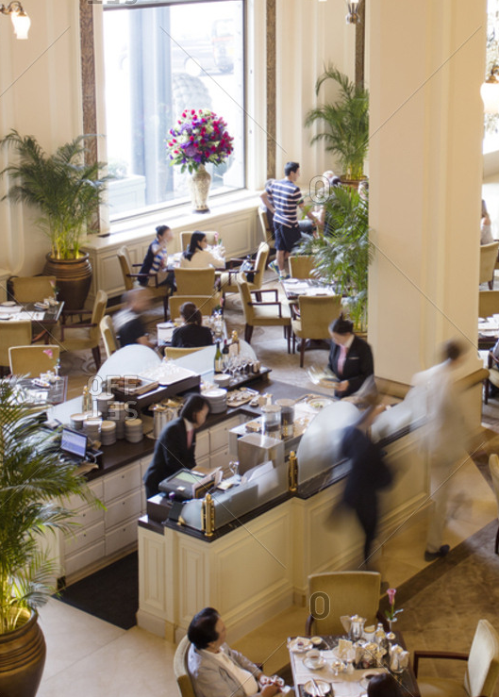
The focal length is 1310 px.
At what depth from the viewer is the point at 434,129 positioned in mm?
9602

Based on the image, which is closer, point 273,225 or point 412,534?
point 412,534

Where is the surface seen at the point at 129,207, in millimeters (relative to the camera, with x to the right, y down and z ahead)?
(-1522, -1799, 16873)

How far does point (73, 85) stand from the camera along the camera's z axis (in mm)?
15019

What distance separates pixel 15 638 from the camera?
7302 millimetres

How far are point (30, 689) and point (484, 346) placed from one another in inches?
258

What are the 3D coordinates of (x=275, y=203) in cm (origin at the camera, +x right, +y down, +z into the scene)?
(33, -184, 1654)

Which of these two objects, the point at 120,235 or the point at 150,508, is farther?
the point at 120,235

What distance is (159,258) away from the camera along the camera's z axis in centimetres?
1446

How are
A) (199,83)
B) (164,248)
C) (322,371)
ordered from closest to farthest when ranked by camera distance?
(322,371) → (164,248) → (199,83)

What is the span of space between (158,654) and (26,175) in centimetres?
718

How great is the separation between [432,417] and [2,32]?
703cm

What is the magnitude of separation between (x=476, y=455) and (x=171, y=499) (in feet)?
12.0

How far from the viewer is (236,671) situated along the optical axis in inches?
274

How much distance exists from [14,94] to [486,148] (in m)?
10.4

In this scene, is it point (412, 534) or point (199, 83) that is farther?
point (199, 83)

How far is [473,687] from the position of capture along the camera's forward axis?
7.23 meters

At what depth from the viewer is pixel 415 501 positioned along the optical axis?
33.4ft

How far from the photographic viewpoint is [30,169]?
14.4 meters

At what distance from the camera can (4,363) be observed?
12.6m

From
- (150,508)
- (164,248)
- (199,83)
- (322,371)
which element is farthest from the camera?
(199,83)

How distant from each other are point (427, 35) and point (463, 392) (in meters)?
2.74

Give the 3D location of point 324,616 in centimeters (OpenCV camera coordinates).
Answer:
(45, 160, 792)
